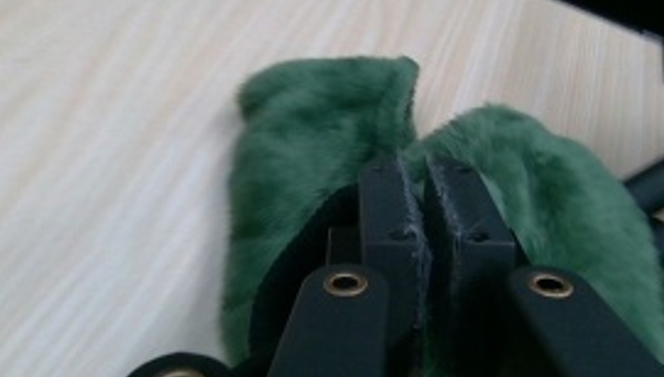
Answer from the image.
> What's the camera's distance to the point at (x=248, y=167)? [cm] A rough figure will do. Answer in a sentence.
From where the picture was taken, the point at (x=248, y=167) is about 20 cm away.
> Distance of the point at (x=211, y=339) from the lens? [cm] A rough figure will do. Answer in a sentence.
The point at (x=211, y=339) sits 18 cm from the camera.
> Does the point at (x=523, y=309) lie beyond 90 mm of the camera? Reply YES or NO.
NO
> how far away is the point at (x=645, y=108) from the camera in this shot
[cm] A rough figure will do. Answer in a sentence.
Looking through the camera, the point at (x=645, y=108) is about 29 cm away.
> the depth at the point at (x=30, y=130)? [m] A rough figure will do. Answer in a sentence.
In camera coordinates, the point at (x=30, y=130) has a depth of 0.22 m.
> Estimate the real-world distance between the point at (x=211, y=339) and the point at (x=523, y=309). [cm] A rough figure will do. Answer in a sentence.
A string stretched from the point at (x=211, y=339) to the point at (x=523, y=309) would measure 14 cm.
